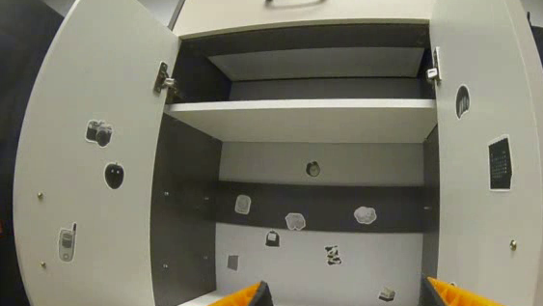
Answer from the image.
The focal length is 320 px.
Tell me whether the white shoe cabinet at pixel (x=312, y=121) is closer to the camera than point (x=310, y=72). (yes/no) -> yes
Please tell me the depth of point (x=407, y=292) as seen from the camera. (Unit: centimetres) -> 61.3cm
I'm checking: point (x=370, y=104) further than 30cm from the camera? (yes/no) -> yes
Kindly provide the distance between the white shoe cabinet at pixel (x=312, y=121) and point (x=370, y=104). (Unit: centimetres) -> 13.3cm
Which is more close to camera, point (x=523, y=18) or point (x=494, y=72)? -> point (x=523, y=18)
